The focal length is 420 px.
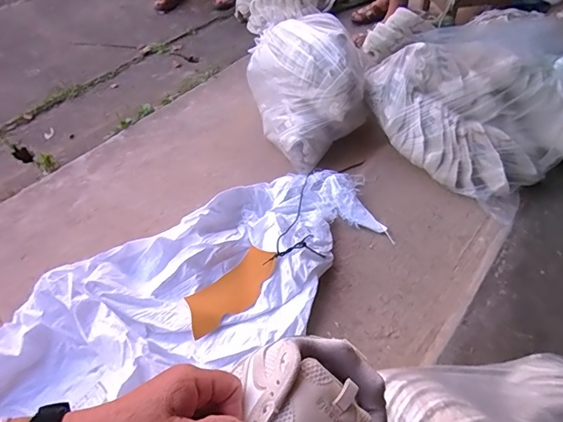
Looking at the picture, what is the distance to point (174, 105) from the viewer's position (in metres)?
1.584

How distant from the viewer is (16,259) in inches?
42.57

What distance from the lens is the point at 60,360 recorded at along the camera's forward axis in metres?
0.859

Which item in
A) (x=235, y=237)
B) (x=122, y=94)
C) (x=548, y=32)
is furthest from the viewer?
(x=122, y=94)

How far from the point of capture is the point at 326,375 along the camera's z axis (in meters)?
0.341

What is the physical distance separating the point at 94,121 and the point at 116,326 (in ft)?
3.454

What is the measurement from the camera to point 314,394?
1.079 feet

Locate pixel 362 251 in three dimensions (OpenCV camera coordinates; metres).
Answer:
(0.191, 0.097, 1.008)

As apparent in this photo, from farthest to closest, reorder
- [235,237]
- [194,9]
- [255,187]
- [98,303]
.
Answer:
1. [194,9]
2. [255,187]
3. [235,237]
4. [98,303]

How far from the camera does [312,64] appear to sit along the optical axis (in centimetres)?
118.0

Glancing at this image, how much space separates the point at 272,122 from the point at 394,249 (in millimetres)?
551

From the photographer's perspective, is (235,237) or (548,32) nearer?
(235,237)

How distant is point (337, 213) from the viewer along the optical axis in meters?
1.080

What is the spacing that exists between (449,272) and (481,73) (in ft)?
1.844

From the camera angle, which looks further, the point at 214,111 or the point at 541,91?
the point at 214,111

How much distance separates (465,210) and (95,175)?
3.574 ft

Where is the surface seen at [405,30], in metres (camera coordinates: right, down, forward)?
(0.473, -0.690, 1.605)

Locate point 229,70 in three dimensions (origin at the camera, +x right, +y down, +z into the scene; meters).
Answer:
(-0.215, -0.584, 1.730)

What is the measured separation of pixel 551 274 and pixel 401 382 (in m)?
0.517

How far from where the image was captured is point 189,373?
32.7 centimetres

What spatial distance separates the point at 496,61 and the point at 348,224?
0.629 metres

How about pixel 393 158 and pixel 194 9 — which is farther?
pixel 194 9

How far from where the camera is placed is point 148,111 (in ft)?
5.130
